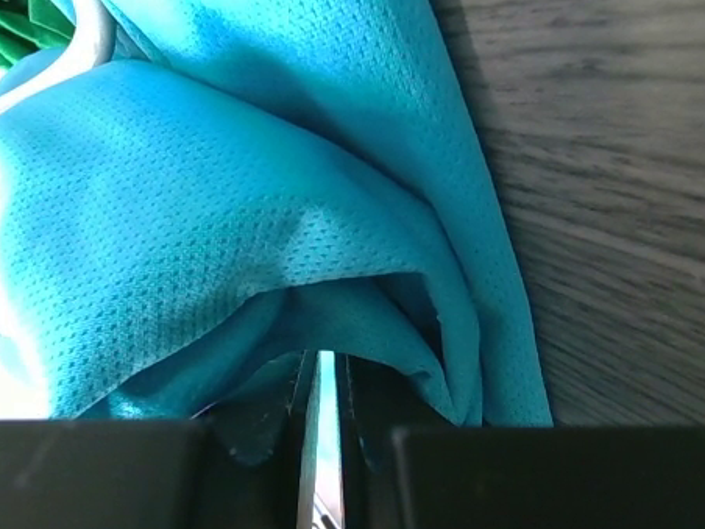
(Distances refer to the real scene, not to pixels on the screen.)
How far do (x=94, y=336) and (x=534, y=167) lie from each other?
0.06 metres

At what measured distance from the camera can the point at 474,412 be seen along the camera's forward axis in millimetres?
104

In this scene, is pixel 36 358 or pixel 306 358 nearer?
pixel 36 358

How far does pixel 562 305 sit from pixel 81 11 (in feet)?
0.38

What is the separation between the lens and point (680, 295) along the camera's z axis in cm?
6.7

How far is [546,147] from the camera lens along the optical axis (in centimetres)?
7.3

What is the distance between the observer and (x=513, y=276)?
9.1cm

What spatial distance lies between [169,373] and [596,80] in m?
0.07

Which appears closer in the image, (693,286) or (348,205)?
(693,286)

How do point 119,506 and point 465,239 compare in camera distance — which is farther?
point 465,239

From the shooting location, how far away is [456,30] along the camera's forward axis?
76 mm

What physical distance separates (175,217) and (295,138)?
2.1cm

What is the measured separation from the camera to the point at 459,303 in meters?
0.09

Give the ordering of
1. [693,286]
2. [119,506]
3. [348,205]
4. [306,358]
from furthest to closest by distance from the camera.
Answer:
[306,358] → [348,205] → [693,286] → [119,506]

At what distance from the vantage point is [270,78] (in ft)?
0.30

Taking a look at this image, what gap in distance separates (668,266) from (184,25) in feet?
0.26

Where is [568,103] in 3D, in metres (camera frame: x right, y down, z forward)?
(0.023, -0.017, 0.066)

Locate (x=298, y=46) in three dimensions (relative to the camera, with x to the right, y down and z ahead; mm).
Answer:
(-7, -30, 82)

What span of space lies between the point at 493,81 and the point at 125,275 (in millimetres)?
55

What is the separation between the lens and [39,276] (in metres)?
0.09

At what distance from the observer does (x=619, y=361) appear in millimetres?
82

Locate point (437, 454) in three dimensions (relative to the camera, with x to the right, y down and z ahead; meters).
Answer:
(0.005, 0.011, 0.036)

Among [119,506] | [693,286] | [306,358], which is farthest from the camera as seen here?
[306,358]
